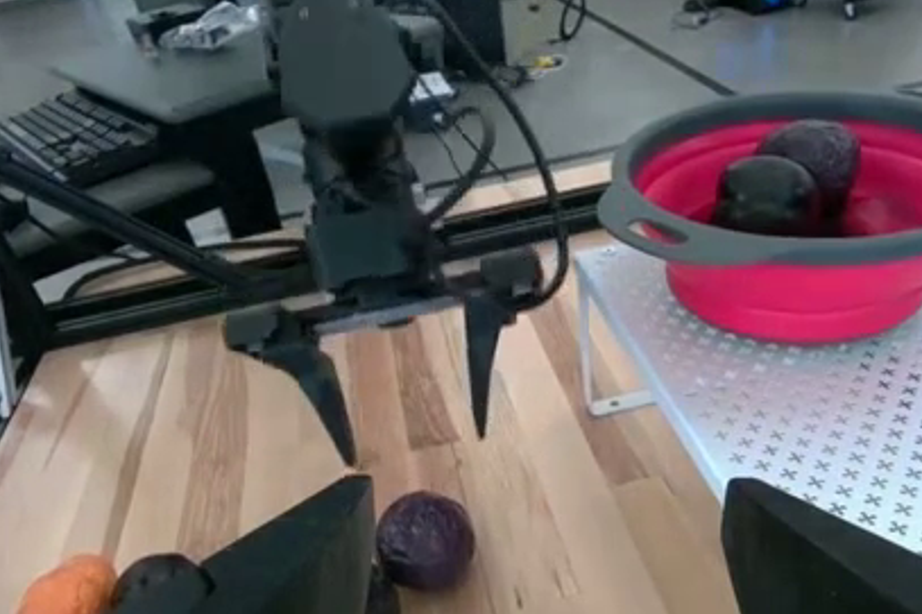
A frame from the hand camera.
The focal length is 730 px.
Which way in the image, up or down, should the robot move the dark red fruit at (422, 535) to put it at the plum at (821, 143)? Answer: Up.
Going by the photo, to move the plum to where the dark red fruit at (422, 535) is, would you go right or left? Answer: Left.
